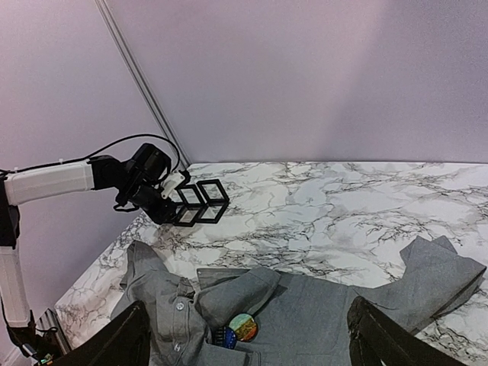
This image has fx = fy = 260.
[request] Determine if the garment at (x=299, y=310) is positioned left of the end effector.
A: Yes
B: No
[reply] B
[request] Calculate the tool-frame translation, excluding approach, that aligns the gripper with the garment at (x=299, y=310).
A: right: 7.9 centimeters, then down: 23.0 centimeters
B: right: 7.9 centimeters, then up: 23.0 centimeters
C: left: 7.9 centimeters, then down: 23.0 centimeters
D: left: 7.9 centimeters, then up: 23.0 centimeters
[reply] A
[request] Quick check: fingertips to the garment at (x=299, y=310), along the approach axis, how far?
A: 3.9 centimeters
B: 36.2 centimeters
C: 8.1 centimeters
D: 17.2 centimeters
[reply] D
